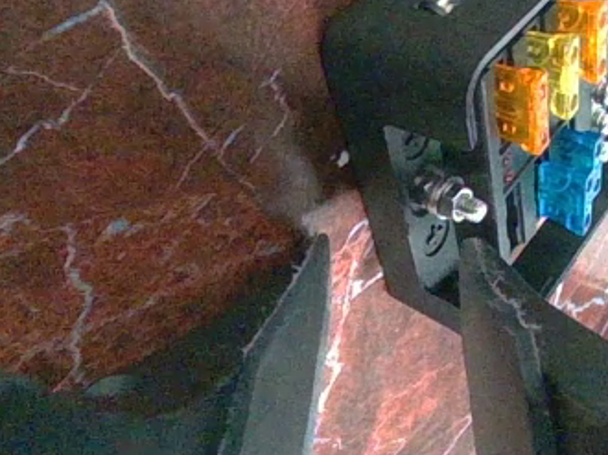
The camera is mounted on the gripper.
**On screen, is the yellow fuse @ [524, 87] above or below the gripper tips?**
above

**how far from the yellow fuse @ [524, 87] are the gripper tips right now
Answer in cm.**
4.6

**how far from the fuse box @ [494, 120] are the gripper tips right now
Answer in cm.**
3.7

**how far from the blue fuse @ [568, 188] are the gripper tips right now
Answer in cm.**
5.1

